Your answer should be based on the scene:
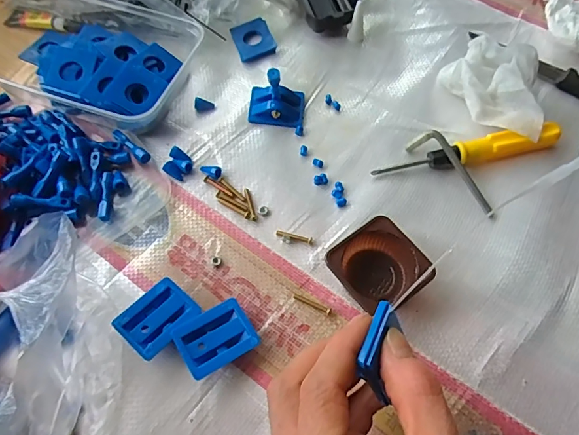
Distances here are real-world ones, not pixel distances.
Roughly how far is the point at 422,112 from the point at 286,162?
0.124 meters

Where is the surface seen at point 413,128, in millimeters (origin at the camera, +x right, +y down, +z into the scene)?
(101, -73, 350)

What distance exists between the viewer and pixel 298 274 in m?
0.293

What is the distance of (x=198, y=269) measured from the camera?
296 millimetres

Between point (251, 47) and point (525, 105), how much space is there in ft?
0.751

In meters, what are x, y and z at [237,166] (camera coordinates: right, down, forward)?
(-0.040, -0.040, 0.332)

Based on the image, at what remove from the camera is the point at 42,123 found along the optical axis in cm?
34.2

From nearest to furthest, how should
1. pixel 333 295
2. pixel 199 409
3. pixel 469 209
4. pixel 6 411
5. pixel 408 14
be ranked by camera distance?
pixel 6 411 < pixel 199 409 < pixel 333 295 < pixel 469 209 < pixel 408 14

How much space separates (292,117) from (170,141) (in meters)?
0.100

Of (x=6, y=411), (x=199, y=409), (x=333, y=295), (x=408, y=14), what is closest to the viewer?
(x=6, y=411)

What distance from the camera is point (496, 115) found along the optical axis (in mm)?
336

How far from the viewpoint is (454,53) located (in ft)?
1.256

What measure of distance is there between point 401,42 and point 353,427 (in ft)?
1.083

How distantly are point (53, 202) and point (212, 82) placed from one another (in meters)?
0.163

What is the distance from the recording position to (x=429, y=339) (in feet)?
0.901

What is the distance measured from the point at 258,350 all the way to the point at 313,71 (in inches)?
9.44

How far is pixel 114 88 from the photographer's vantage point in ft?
1.090

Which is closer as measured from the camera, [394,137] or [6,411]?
[6,411]

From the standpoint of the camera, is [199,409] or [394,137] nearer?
[199,409]

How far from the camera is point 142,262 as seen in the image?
30.0cm

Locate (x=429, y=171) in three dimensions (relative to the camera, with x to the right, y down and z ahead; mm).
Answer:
(107, -35, 328)

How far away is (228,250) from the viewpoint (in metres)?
0.301

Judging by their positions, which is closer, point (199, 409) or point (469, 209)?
point (199, 409)
